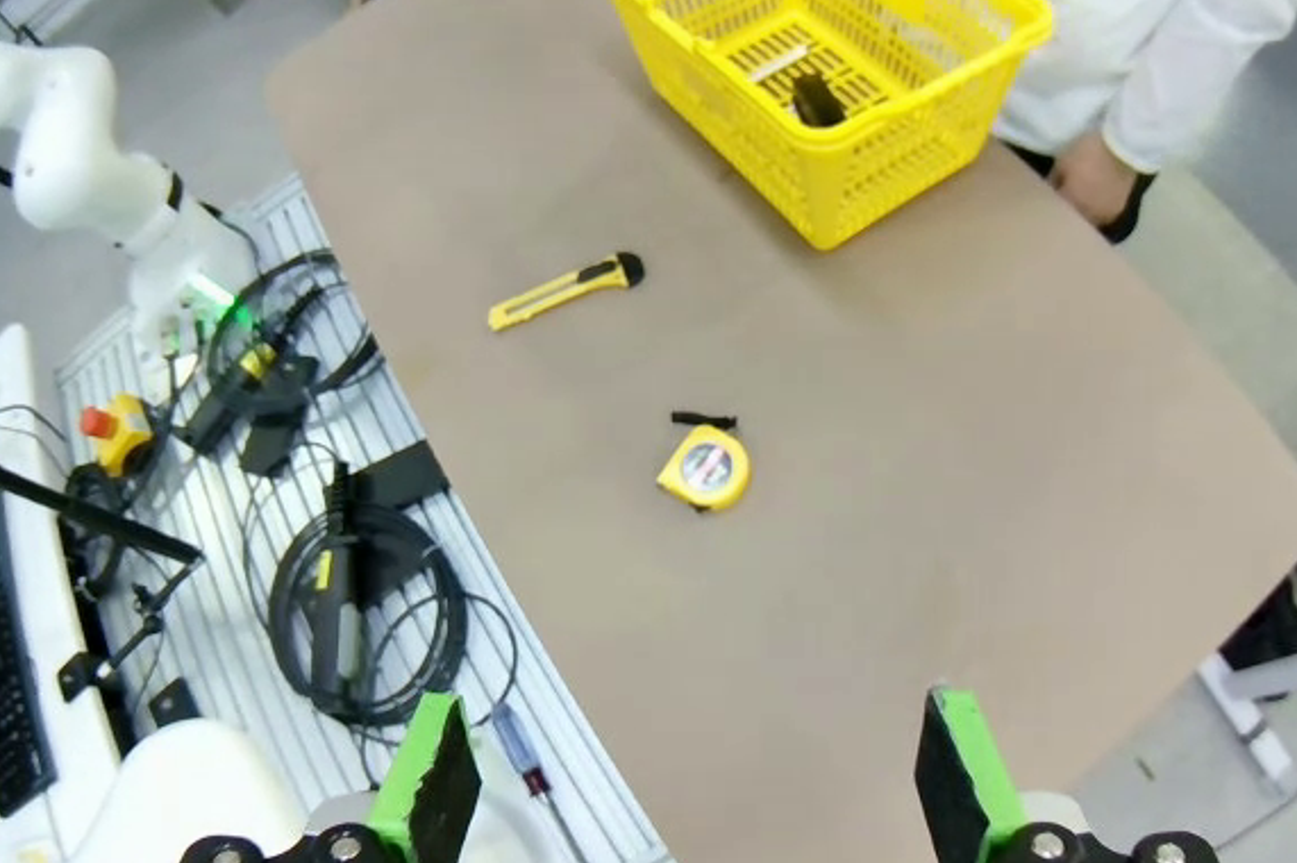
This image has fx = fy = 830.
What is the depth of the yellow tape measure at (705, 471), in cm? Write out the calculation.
True size: about 6.9 cm
Opposite edges: (695, 506), (720, 420)
Size in the image = sqrt((720 - 695)^2 + (506 - 420)^2) = 90 px
Distance = focal length * true size / size in the image = 830 * 6.9 / 90 = 63.6 cm
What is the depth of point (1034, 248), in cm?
66.9
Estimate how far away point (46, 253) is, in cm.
220.2
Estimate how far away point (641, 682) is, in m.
0.590
